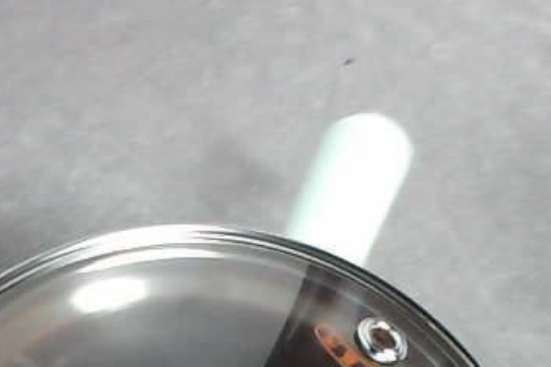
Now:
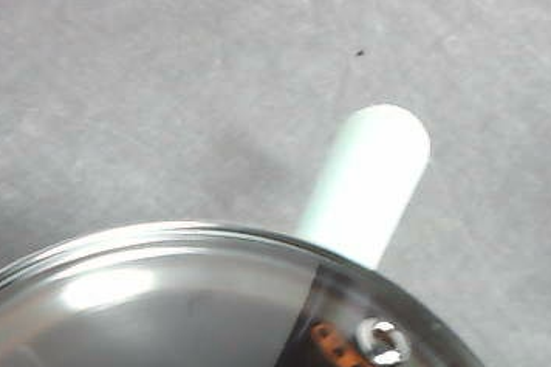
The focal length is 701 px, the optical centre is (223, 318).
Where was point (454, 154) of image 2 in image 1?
[441, 159]
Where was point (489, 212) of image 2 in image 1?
[476, 216]
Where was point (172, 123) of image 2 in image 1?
[165, 132]
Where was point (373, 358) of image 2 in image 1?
moved
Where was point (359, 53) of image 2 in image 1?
[347, 62]
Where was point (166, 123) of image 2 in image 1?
[159, 132]
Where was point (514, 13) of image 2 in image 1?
[499, 20]
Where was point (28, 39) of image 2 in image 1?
[23, 52]
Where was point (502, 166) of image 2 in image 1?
[488, 170]
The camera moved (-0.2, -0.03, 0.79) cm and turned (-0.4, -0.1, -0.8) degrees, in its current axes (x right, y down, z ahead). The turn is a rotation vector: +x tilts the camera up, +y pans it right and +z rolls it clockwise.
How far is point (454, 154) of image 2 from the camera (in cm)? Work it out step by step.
Same point in image 1: (441, 159)
Lens distortion: small
Corrected for the turn = (441, 159) rotated by (0.4, 0.1, 0.8) degrees = (445, 157)
Parallax in x = 445 - 454 = -9 px, too small to triangulate
Depth ≈ 38.5 cm
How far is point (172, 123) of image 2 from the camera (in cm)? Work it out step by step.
Same point in image 1: (165, 132)
Lens distortion: small
Corrected for the turn = (165, 132) rotated by (0.4, 0.1, 0.8) degrees = (169, 126)
Parallax in x = 169 - 172 = -3 px, too small to triangulate
Depth ≈ 37.5 cm
